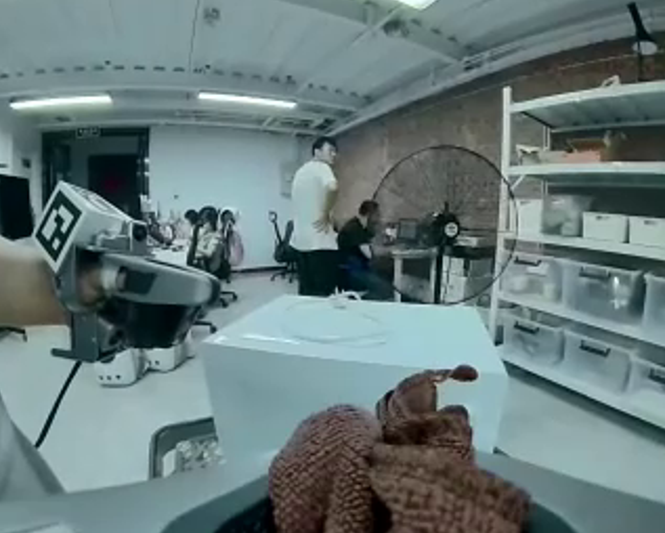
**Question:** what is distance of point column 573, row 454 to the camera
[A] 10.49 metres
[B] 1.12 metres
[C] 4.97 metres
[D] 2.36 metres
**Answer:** B

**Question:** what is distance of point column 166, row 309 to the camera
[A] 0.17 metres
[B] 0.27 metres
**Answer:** B

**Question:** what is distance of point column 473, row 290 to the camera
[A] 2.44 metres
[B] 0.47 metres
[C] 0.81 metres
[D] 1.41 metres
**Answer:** A

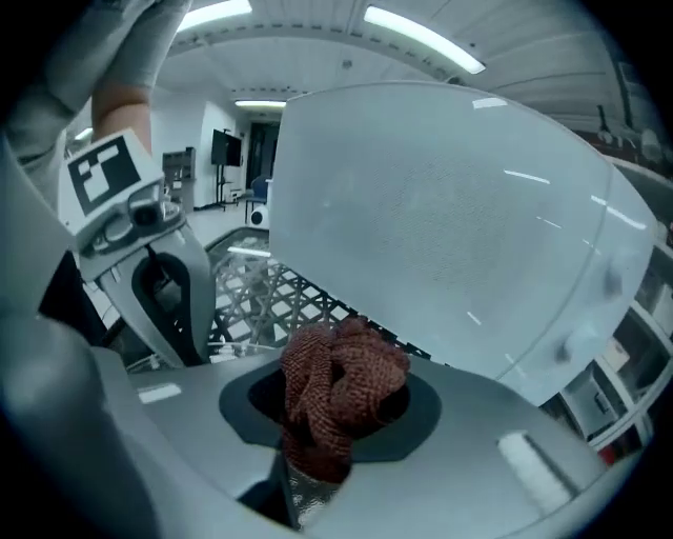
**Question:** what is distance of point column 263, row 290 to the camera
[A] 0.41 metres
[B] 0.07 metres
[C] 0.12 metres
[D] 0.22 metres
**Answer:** D

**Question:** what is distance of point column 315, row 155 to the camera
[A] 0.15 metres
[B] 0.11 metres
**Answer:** A

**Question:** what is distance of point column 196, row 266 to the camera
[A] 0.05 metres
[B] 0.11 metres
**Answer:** B

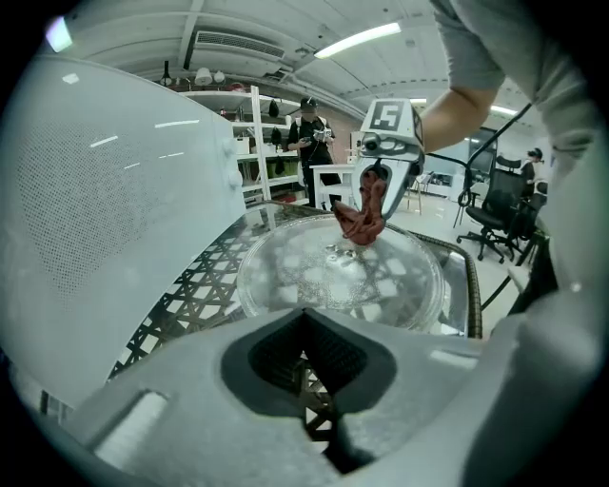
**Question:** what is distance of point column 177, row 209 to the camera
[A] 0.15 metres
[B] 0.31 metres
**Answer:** A

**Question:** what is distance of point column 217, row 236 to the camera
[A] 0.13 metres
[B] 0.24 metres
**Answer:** B

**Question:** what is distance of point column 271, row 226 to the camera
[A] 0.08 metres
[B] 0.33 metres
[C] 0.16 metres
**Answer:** B

